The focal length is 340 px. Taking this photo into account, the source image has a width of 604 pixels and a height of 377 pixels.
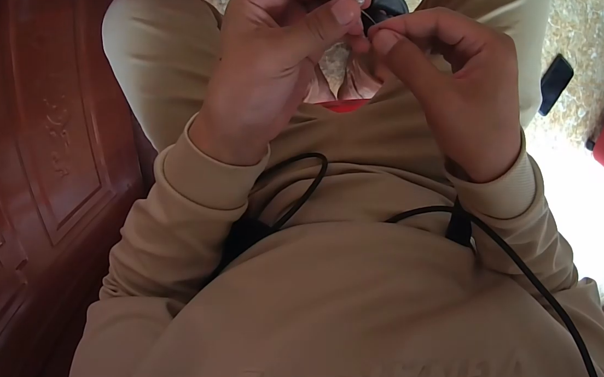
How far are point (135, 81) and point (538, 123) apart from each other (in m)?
0.966

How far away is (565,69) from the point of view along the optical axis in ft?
2.215

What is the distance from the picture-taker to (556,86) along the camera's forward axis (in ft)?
2.297

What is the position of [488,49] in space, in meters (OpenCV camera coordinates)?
(0.106, -0.078, 0.158)

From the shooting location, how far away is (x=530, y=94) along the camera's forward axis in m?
0.322

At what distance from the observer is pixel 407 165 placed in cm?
33.7

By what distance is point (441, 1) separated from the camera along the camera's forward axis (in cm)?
33.9

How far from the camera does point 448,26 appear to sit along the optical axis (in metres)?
0.167

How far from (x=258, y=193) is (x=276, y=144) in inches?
2.60

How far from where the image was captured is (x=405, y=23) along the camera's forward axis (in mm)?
177

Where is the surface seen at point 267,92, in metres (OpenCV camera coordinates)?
(-0.020, -0.054, 0.184)

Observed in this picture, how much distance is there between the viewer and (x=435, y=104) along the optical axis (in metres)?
0.171

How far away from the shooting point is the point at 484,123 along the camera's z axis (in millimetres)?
168

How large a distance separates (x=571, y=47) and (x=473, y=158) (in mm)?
878

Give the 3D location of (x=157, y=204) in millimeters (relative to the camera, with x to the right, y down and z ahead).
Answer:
(-109, 14, 236)
